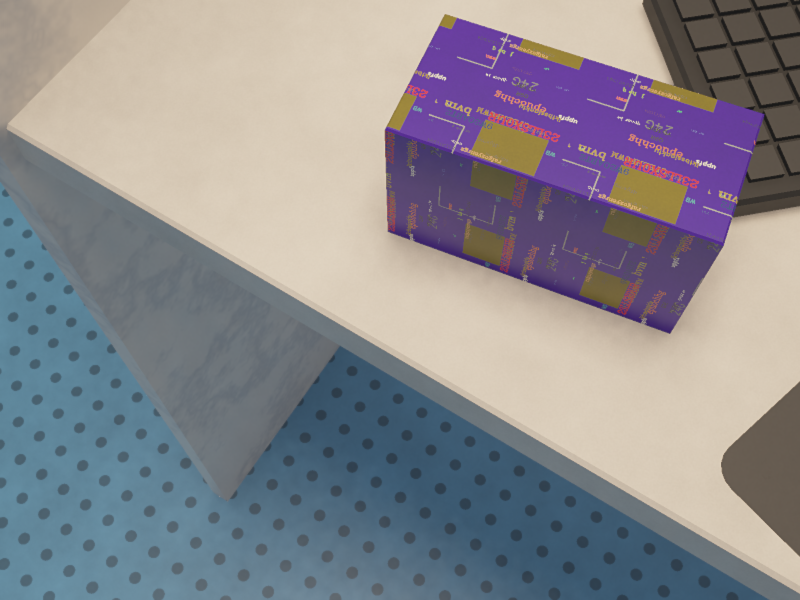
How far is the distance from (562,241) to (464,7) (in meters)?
0.172

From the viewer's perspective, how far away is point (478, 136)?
1.188 feet

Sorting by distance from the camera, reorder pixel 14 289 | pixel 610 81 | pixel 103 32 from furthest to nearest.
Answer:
pixel 14 289
pixel 103 32
pixel 610 81

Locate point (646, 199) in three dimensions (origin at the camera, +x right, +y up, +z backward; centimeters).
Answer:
(9.0, 3.7, -35.0)

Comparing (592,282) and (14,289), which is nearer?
(592,282)

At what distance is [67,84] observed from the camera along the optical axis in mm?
472

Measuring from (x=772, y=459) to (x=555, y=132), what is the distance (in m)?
0.159

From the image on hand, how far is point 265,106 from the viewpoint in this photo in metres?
0.466

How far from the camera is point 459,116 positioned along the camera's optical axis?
36.6 centimetres

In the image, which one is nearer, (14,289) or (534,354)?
(534,354)

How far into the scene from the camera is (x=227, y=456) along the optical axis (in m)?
0.993

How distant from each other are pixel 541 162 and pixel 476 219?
0.151ft

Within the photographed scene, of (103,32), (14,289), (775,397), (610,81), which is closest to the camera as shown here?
(610,81)

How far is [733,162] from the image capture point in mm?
357

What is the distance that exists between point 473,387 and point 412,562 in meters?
0.686

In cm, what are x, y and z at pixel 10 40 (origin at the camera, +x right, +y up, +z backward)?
(-17.7, 11.8, -43.6)

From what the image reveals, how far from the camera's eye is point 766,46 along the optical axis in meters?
0.459

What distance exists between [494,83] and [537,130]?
0.027 meters

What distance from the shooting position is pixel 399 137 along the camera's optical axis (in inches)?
14.36

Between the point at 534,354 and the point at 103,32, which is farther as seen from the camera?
the point at 103,32

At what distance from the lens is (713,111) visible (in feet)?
1.204

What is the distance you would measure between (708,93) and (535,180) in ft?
0.475

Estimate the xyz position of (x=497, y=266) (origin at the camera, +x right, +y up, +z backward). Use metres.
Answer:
(0.043, 0.015, -0.420)
